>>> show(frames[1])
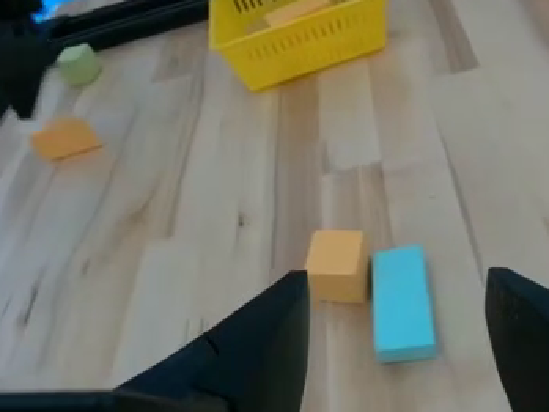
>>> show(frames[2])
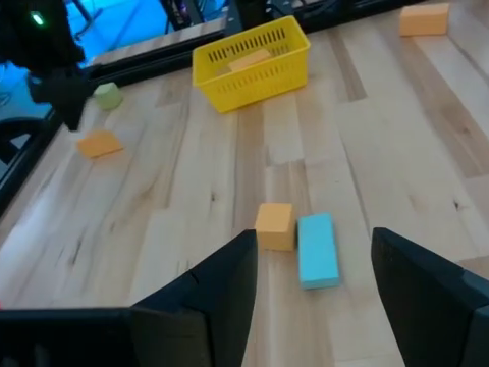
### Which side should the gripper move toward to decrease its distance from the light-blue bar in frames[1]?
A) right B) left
A

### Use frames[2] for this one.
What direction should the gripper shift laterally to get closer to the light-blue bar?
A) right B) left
A

